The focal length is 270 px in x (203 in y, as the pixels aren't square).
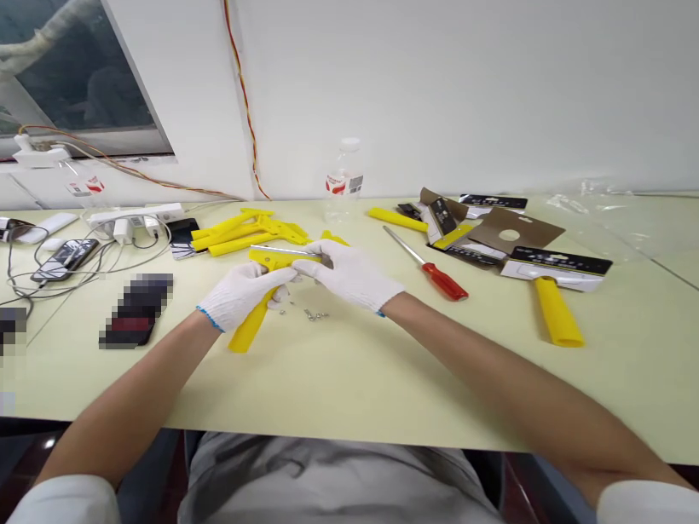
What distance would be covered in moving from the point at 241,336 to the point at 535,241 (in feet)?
1.889

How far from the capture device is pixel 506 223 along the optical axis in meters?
0.647

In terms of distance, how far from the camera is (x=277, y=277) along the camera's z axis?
0.333 meters

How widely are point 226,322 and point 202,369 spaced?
0.395 feet

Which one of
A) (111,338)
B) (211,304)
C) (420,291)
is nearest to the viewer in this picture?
(211,304)

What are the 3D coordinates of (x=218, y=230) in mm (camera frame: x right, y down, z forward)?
(-259, -82, 499)

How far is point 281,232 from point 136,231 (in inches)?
13.33

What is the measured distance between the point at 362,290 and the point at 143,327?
339mm

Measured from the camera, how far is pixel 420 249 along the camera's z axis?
1.925 ft

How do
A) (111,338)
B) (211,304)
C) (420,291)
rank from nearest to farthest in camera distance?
(211,304) → (111,338) → (420,291)

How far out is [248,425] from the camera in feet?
1.042

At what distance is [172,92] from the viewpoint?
0.404 meters

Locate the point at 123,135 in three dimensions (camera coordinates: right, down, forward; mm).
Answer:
(-566, -434, 538)

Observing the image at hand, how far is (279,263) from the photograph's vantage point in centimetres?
35.5

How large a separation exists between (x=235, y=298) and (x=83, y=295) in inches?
13.73

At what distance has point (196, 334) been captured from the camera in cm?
28.4

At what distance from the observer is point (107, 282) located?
40.5cm

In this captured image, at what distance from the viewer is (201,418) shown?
30.9 centimetres

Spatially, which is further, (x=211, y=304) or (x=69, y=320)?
(x=69, y=320)

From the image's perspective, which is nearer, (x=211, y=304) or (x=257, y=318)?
(x=211, y=304)

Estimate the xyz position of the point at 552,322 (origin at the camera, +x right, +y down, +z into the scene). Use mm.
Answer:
(261, 107, 481)

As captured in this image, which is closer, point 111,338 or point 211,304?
point 211,304

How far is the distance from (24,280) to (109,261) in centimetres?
16.1
